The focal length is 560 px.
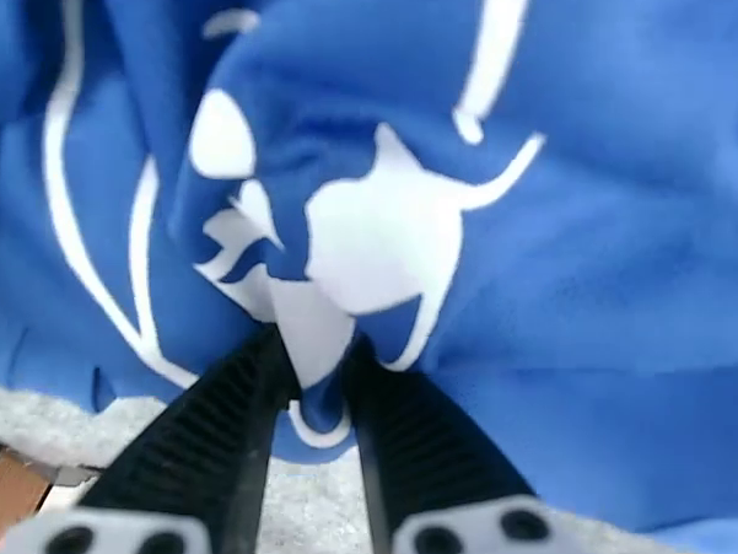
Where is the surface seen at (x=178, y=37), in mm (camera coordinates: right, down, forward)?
(-31, -39, 90)

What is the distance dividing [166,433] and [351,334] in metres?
0.04

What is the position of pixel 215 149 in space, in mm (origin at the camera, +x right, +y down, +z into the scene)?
(-27, -23, 98)

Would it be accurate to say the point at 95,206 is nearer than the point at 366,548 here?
Yes

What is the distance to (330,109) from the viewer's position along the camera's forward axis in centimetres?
9.4

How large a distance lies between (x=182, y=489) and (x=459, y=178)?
6.8 centimetres

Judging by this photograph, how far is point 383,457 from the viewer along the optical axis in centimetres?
9.3

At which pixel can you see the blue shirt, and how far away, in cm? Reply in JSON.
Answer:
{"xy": [581, 229], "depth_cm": 10.4}

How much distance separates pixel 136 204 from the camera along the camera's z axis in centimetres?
11.2

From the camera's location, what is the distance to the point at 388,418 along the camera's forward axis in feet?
0.34

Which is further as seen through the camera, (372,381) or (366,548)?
(366,548)

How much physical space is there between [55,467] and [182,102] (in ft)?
0.67

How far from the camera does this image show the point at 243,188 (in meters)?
0.10

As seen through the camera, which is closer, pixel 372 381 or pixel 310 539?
pixel 372 381

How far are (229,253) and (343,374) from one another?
0.120 feet

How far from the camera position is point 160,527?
0.241 feet

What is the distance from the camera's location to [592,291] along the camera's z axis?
0.367 ft

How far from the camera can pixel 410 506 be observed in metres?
0.08
